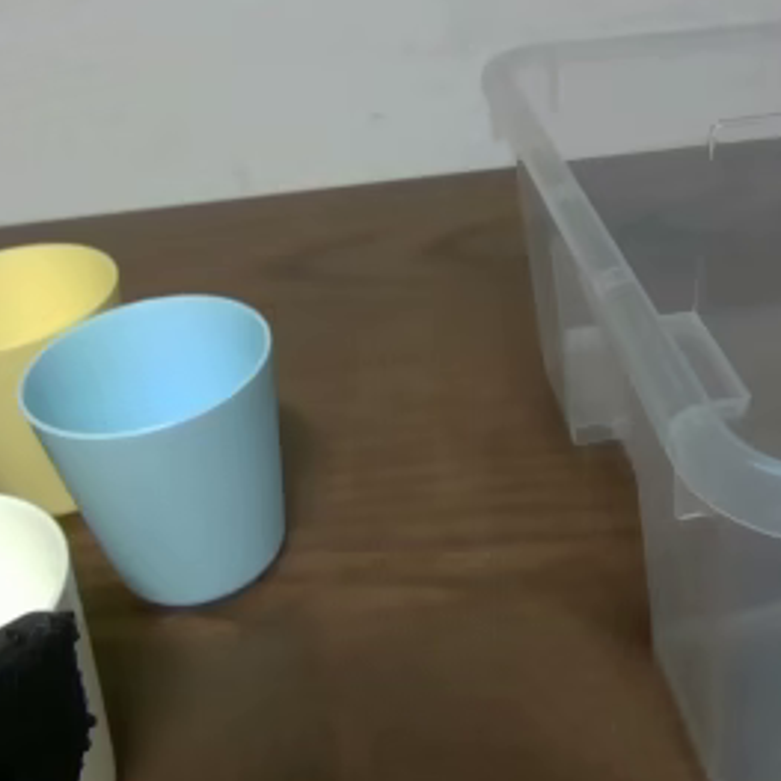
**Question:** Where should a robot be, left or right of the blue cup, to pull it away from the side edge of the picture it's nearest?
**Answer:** right

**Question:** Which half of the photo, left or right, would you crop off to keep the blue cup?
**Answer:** right

